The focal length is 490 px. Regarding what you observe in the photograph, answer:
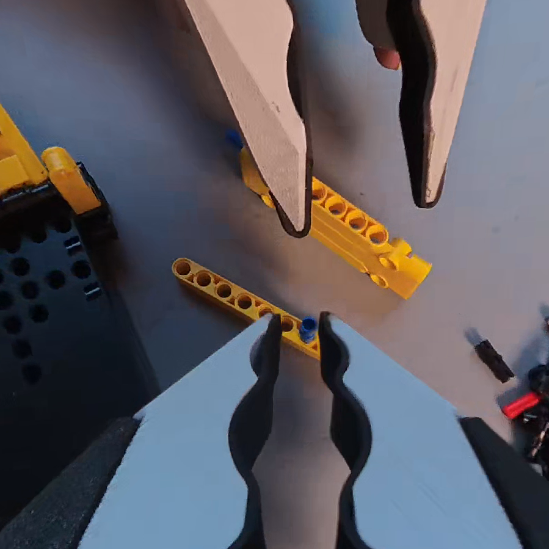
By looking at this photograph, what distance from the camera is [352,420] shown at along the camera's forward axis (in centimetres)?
9.7

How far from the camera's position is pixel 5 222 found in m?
0.16

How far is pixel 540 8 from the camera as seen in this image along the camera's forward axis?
22.1 cm

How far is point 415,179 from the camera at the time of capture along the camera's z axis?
0.15 meters

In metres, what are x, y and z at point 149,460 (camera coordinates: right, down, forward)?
(-0.022, 0.033, 0.082)

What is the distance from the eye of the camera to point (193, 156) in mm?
198

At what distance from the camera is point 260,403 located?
10.1cm

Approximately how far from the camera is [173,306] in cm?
17.7

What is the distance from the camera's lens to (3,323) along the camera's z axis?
0.494 feet

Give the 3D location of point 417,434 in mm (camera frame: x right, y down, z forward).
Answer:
(26, 30, 85)

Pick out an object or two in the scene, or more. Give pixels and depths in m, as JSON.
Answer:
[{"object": "small blue pin", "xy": [308, 325], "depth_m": 0.152}, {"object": "thin yellow beam", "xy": [229, 294], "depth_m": 0.177}]
